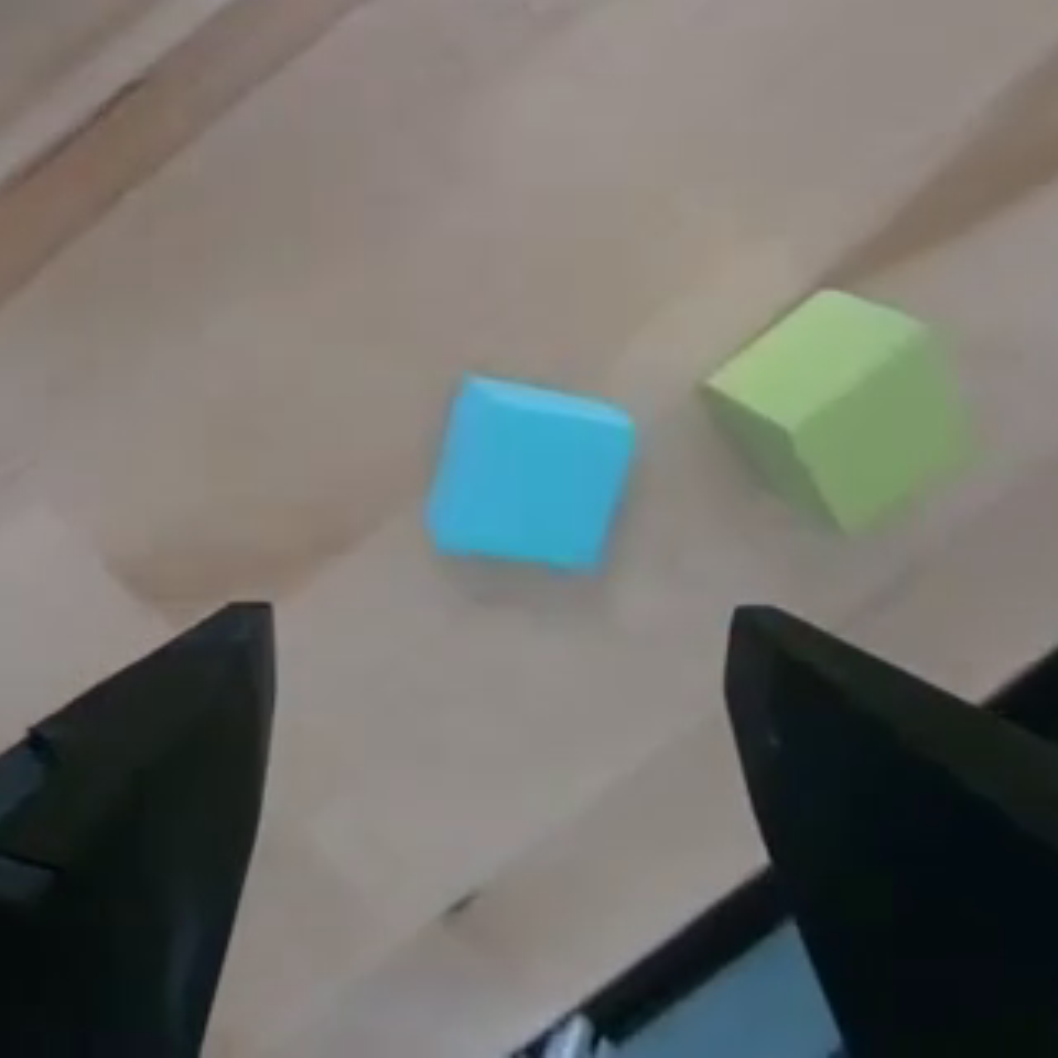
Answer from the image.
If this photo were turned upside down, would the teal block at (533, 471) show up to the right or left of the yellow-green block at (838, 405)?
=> Right
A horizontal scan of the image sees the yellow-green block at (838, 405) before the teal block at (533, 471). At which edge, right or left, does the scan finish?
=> Left
